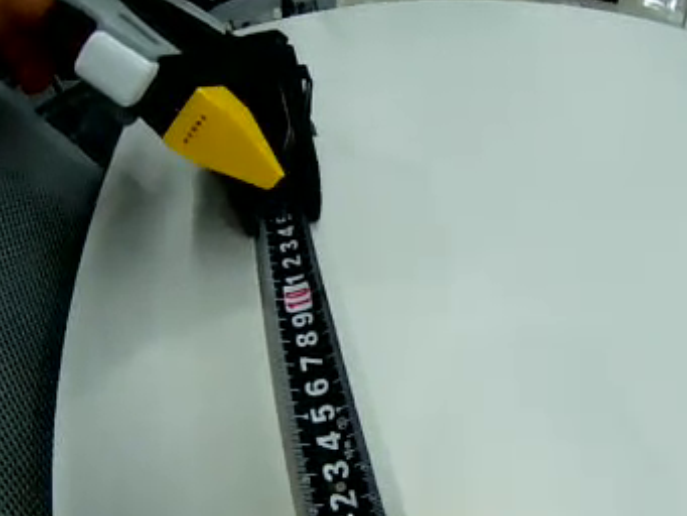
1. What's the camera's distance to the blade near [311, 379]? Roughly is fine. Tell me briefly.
Roughly 14cm.
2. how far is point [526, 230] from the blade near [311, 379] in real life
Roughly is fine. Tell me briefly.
Approximately 13cm.
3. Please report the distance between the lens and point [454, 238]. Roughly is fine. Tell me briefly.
I'd estimate 20cm.
